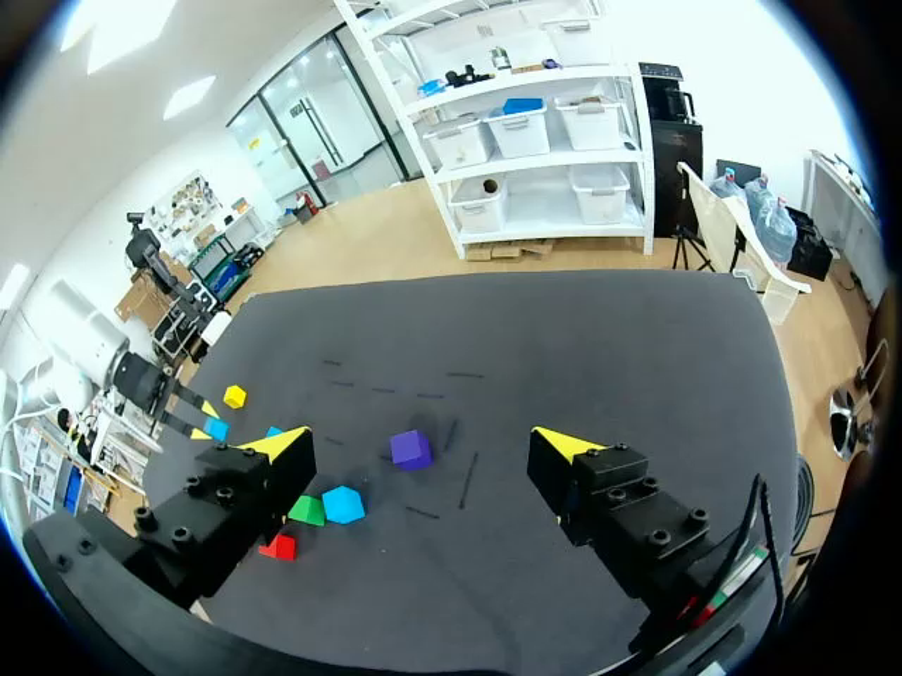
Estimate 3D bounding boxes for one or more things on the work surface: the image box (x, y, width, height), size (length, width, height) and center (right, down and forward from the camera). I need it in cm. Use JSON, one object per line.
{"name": "purple cube", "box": [390, 430, 43, 40], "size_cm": [3.5, 3.3, 3.0], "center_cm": [-3.5, 11.6, 27.9]}

